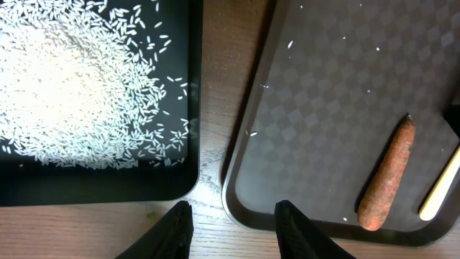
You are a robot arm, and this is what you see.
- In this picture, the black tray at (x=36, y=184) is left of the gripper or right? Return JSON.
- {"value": "left"}
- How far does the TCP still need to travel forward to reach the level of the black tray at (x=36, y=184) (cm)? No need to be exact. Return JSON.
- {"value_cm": 8}
